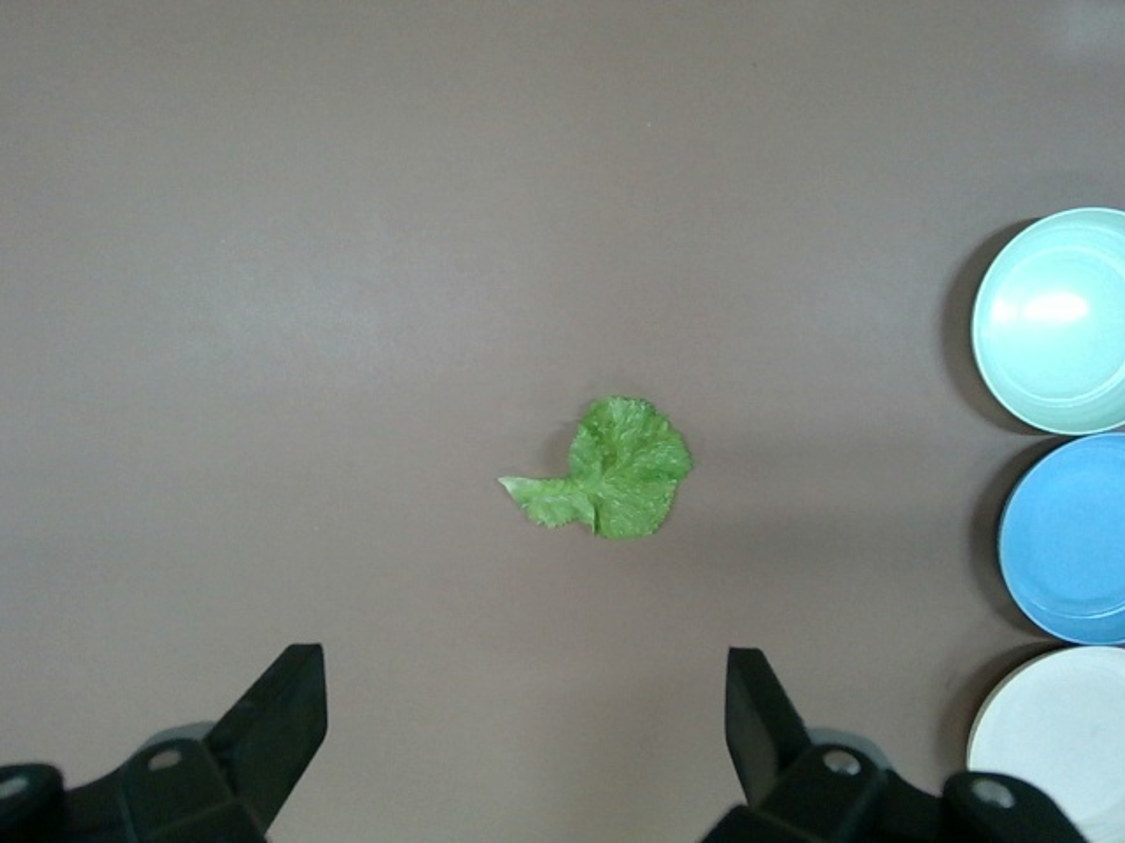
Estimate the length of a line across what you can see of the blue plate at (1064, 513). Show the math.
Actual size ≈ 18.0 cm
Opposite edges: (1061, 446), (1061, 638)
Size in pixels = 638 - 446 = 192 px
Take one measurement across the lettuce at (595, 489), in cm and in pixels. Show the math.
Actual size ≈ 14.3 cm
Opposite edges: (551, 526), (672, 427)
Size in pixels = sqrt((672 - 551)^2 + (526 - 427)^2) = 156 px
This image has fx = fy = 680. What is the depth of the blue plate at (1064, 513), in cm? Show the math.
Depth = focal length * actual size / size in pixels = 680 * 18.0 / 192 = 63.8 cm
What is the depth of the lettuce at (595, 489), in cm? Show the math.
Depth = focal length * actual size / size in pixels = 680 * 14.3 / 156 = 62.3 cm
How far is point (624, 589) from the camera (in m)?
0.641
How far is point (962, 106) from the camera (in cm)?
60.2
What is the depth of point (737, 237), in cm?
61.1
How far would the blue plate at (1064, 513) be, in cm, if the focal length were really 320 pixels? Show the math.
Depth = focal length * actual size / size in pixels = 320 * 18.0 / 192 = 30.0 cm
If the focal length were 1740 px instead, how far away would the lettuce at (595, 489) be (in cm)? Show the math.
Depth = focal length * actual size / size in pixels = 1740 * 14.3 / 156 = 159.5 cm
